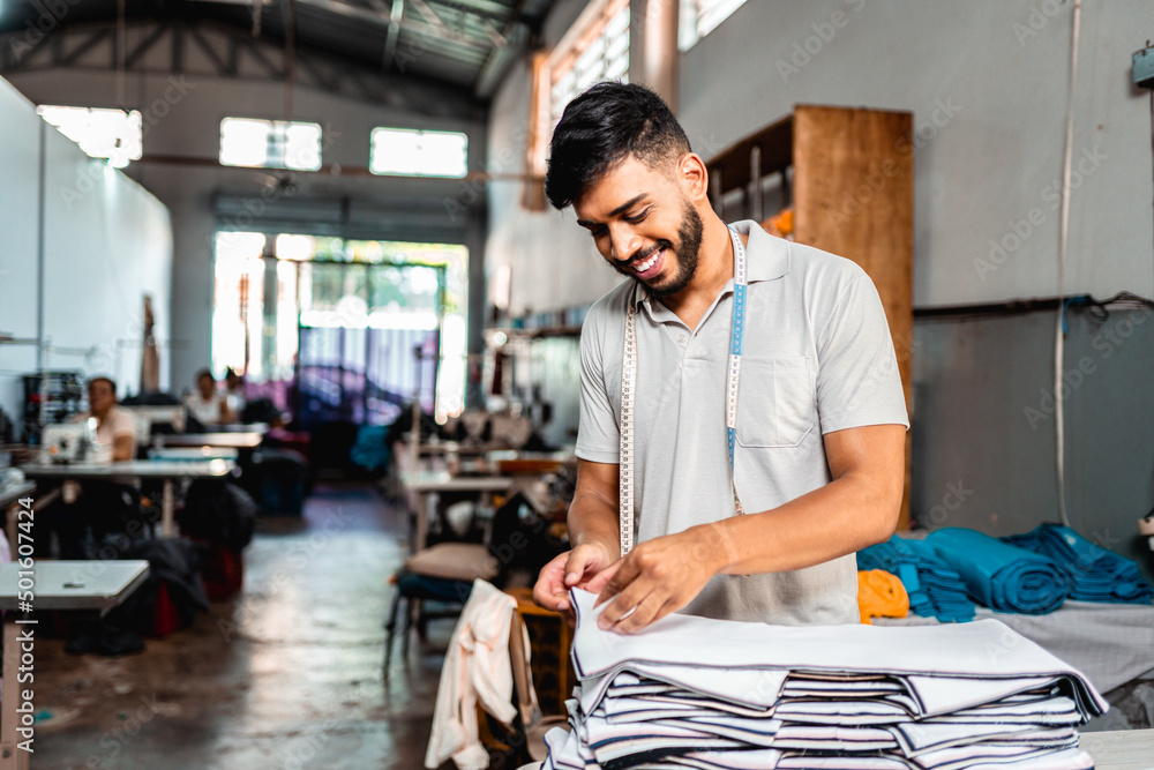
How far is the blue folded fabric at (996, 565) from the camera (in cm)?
242.0
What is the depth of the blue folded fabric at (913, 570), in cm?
257.4
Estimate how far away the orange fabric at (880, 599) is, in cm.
249.2
